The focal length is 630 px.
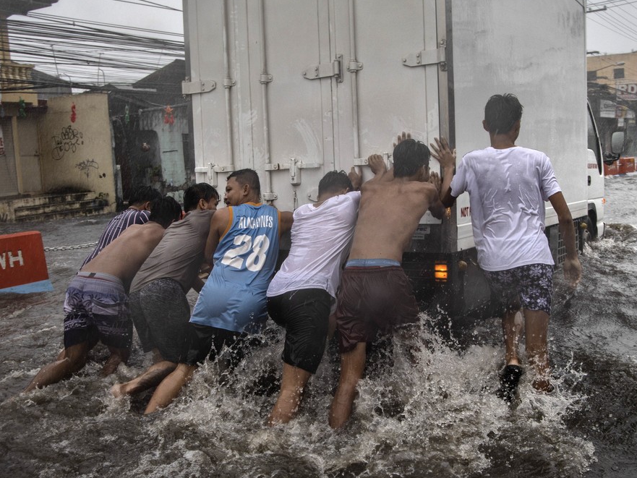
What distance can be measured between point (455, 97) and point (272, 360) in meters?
2.27

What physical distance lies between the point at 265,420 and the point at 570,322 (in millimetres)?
3152

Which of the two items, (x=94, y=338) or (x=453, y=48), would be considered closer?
(x=453, y=48)

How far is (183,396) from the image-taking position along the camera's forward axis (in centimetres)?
392

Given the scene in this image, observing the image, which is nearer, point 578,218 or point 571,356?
point 571,356

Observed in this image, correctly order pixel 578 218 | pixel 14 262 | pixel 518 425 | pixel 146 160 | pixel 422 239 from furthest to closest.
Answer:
pixel 146 160 > pixel 14 262 > pixel 578 218 > pixel 422 239 > pixel 518 425

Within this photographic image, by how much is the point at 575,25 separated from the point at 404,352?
4172mm

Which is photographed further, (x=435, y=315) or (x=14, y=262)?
(x=14, y=262)

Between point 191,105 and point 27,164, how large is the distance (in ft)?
56.8

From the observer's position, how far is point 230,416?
12.2 ft

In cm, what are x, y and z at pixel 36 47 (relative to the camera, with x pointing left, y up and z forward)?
(609, 415, 1395)

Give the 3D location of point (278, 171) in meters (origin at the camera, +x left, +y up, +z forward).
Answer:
(0.30, 0.50, 4.69)

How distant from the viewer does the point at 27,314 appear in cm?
710

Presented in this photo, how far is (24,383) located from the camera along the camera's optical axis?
4797 mm

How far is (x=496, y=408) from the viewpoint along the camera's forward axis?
3.46 m

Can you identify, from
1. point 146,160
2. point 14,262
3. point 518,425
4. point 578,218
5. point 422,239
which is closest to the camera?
point 518,425

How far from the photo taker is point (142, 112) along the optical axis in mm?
22259

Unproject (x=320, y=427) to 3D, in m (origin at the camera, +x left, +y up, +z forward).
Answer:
(-0.01, -1.04, 3.48)

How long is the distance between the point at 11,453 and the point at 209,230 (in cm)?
176

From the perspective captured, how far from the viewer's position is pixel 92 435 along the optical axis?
365cm

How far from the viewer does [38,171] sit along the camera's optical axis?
818 inches

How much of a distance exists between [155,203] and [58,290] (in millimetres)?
4223

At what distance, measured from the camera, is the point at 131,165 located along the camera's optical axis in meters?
22.5
